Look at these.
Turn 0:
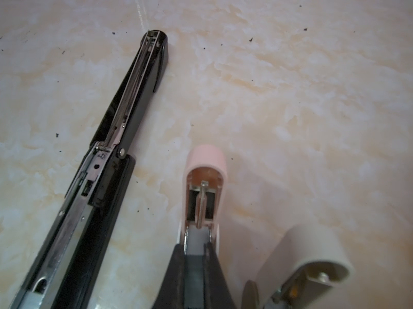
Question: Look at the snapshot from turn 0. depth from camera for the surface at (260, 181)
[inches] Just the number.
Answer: 6.2

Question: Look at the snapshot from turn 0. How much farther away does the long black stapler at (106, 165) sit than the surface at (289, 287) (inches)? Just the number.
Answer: 1.4

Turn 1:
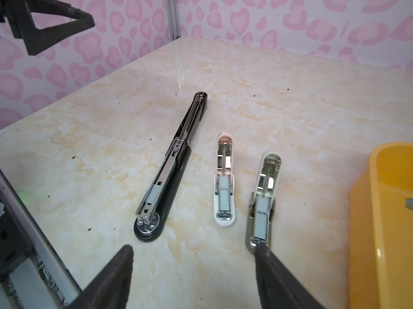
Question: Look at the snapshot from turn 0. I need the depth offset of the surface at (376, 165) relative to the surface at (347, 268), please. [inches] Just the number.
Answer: 4.0

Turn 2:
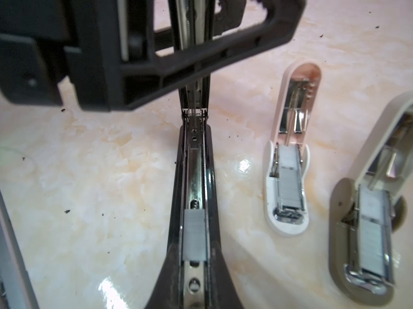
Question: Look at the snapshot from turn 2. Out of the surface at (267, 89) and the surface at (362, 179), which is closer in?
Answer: surface at (362, 179)

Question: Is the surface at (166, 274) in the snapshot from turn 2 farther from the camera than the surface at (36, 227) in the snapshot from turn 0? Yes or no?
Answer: No.

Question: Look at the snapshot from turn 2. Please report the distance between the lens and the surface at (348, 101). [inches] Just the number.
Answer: 7.8

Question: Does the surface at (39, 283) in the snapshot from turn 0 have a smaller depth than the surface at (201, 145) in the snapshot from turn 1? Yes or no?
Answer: Yes.

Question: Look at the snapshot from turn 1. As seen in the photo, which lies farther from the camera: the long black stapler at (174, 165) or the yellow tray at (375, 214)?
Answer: long black stapler

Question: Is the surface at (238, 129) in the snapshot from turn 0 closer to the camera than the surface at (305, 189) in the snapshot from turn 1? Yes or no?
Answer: Yes.

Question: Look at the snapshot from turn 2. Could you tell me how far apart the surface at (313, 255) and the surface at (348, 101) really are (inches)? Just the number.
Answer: 6.4

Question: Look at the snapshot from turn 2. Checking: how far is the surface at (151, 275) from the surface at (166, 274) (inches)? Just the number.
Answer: 2.6

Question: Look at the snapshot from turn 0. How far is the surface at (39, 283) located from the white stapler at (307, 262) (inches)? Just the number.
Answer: 5.4

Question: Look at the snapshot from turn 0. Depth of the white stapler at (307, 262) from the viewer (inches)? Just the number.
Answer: 2.8

